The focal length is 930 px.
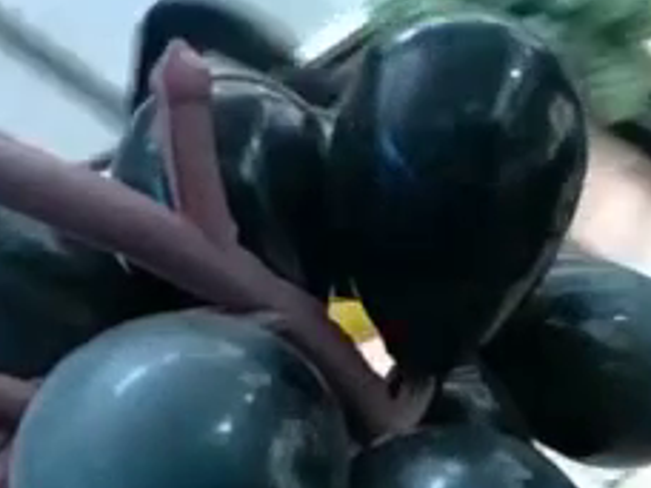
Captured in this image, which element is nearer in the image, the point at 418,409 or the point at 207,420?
the point at 207,420

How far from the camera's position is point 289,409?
0.230 feet

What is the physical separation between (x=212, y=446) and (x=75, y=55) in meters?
1.942

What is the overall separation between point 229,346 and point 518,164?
31 mm

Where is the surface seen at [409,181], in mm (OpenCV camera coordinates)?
(8, -6, 84)

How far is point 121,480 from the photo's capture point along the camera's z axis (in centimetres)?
6.5

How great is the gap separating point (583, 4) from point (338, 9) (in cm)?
188.2

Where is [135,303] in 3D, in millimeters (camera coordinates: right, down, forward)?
(-18, 6, 87)

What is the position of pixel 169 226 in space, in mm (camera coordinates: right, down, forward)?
(-13, -1, 80)

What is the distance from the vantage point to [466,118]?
3.29 inches

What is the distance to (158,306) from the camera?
88 millimetres

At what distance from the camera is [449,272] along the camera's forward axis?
3.37 inches

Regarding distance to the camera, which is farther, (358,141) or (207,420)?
(358,141)

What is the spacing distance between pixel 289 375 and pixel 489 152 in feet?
0.090

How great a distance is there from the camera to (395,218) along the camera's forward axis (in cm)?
8.5

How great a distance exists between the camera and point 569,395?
0.099 m

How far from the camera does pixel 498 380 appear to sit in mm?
101

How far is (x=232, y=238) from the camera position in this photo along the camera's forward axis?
0.273 ft

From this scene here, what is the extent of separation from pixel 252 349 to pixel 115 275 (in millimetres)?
20
